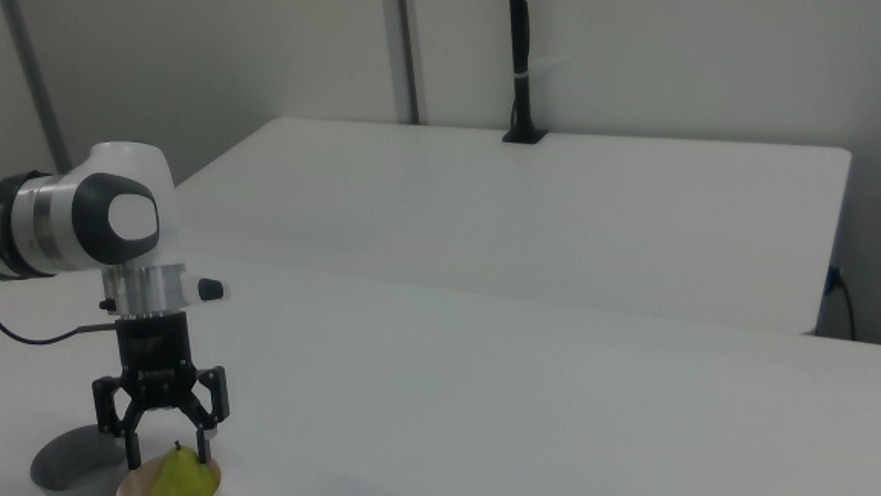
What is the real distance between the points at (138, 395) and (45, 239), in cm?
20.9
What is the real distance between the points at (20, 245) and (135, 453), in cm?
27.0
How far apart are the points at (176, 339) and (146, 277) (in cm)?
7.5
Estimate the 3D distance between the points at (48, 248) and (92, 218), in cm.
5.6
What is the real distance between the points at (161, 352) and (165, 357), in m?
0.007
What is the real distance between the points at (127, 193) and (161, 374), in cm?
21.0
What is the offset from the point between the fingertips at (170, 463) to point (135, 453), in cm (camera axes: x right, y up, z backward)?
-3.9, 1.0, 0.0
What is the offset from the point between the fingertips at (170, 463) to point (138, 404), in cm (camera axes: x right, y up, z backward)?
-2.9, 6.7, 2.4
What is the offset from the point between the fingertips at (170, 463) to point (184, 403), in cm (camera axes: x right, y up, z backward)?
2.2, 6.9, 2.9
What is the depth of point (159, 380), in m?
1.012
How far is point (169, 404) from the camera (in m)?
1.015
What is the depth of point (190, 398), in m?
1.036
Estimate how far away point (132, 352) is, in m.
0.985
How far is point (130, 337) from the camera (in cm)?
98.4
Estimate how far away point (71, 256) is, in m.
0.888
